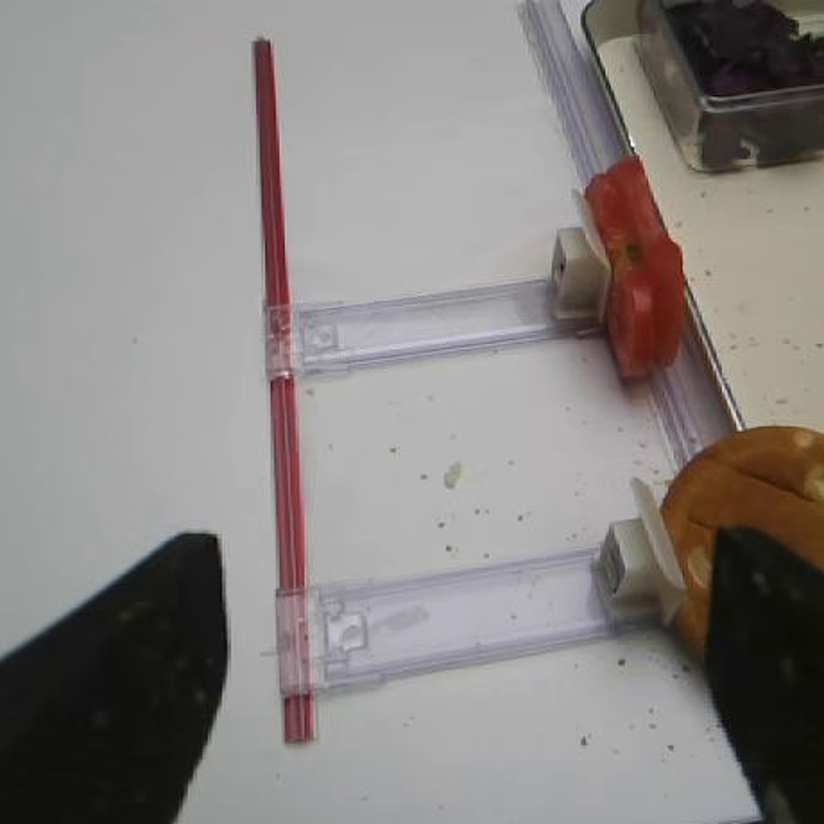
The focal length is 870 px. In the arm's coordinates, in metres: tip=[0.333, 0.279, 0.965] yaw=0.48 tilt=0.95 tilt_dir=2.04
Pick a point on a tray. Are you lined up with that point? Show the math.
Tray: at (781, 321)
Spot straight below the gripper: (450, 814)
Error right in the picture ~ 0.152 m
Error up in the picture ~ 0.203 m
Picture right, in the arm's axes = (cos(yaw), sin(yaw)) = (cos(0.48), sin(0.48)) = (0.887, 0.462)
Picture up, in the arm's axes = (-sin(yaw), cos(yaw)) = (-0.462, 0.887)
Move = error right * picture right + error up * picture up = 0.152 * (0.887, 0.462) + 0.203 * (-0.462, 0.887) = (0.041, 0.250) m
Target = tip + move = (0.333, 0.279) + (0.041, 0.250) = (0.374, 0.529) m
Length of the move = sqrt(0.041**2 + 0.250**2) = 0.253 m
Lined up (within 0.02 m)? 0.253 >= 0.02, so no
